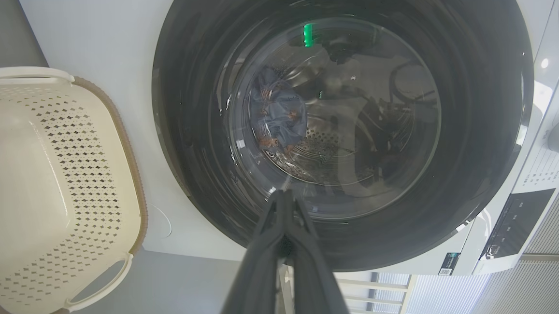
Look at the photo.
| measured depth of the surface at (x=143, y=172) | 43.7 centimetres |
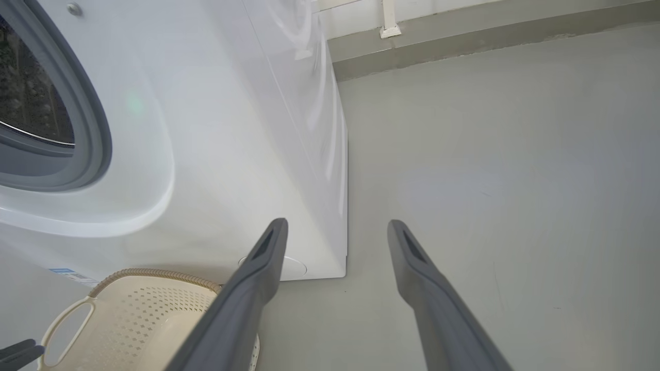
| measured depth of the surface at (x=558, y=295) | 32.8 centimetres |
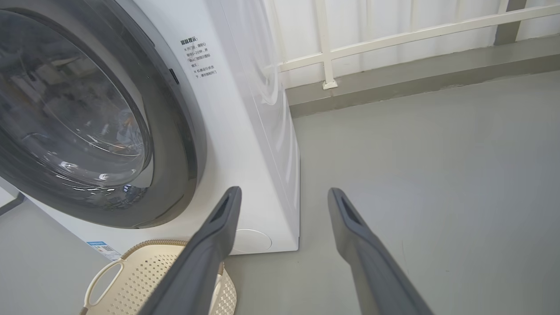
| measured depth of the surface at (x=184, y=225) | 47.7 centimetres |
